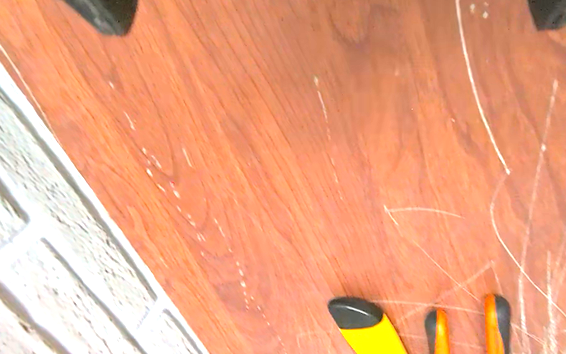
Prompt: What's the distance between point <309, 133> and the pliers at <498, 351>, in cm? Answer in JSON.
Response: {"result_cm": 16.9}

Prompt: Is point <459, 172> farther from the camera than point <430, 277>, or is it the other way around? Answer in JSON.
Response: {"result": "point <430, 277>"}

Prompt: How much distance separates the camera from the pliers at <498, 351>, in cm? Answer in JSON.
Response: {"result_cm": 23.6}

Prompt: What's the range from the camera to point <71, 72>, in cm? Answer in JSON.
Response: {"result_cm": 27.3}

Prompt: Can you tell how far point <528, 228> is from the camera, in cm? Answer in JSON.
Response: {"result_cm": 21.1}

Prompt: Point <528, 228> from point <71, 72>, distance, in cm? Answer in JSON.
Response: {"result_cm": 27.4}

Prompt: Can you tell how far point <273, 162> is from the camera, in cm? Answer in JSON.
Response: {"result_cm": 24.7}

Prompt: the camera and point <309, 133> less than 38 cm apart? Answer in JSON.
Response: {"result": true}

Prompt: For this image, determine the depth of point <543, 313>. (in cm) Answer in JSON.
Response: {"result_cm": 23.1}

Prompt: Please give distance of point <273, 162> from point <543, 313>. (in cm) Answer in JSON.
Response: {"result_cm": 18.3}

